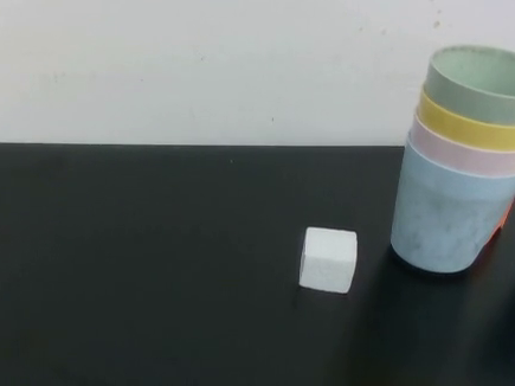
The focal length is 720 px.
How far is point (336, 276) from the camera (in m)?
0.486
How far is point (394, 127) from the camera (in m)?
0.665
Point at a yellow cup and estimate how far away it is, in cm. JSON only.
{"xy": [471, 133], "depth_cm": 43.2}
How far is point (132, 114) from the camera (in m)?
0.630
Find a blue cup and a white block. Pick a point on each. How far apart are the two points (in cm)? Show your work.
Blue cup: pixel (448, 210), depth ≈ 47.2 cm
White block: pixel (329, 251), depth ≈ 48.3 cm
Difference across the image ≈ 7.9 cm
Depth difference = 48.3 - 47.2 = 1.1 cm
Distance = sqrt(difference across the image^2 + depth difference^2) = sqrt(7.9^2 + 1.1^2) = 8.0 cm
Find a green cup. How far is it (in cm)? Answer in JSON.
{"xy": [490, 85], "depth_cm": 45.9}
